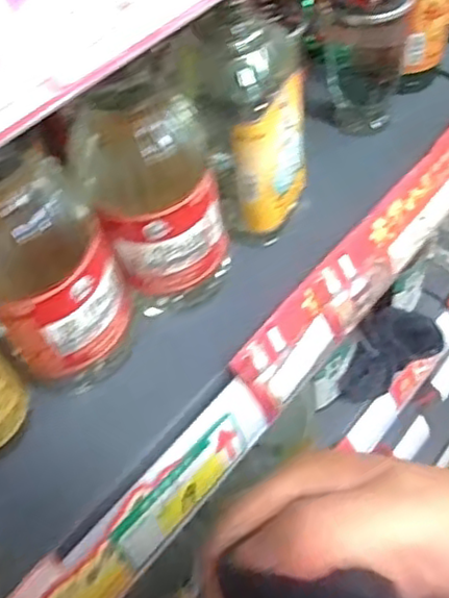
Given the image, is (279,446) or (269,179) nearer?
(269,179)

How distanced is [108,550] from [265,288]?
0.709 ft

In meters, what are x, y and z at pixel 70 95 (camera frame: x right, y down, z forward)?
(-0.039, -0.053, 0.174)

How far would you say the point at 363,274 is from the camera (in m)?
0.46

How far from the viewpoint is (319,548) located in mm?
218

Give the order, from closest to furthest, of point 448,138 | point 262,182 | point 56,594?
point 56,594 < point 262,182 < point 448,138

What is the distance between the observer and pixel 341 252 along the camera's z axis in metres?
0.44

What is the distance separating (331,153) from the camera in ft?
1.72

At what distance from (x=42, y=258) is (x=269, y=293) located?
0.21 meters

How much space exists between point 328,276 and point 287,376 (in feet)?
0.22

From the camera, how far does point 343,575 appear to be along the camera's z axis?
0.721ft

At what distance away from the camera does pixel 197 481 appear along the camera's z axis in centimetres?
40.9

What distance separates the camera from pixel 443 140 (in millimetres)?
485

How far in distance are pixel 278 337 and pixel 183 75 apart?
0.17 meters

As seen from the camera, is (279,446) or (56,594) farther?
(279,446)

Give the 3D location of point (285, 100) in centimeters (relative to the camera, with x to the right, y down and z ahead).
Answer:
(3.7, -11.8, 39.2)

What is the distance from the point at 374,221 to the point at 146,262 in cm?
16.0

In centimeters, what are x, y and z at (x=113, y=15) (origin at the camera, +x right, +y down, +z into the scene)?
(-2.9, -7.4, 17.3)

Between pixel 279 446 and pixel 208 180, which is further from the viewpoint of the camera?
pixel 279 446

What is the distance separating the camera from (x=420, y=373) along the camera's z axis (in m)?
0.77

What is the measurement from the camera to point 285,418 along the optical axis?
26.26 inches

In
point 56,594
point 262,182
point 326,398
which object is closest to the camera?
point 56,594

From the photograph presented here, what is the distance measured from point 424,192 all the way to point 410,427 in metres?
0.63
